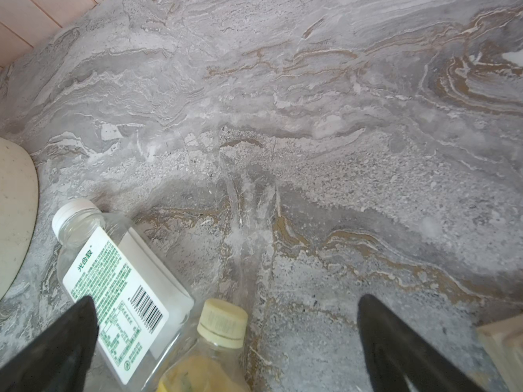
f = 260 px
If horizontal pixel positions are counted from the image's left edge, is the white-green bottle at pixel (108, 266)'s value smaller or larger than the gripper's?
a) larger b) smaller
b)
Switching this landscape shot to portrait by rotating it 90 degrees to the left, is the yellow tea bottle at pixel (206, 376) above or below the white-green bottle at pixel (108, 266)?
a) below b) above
b)
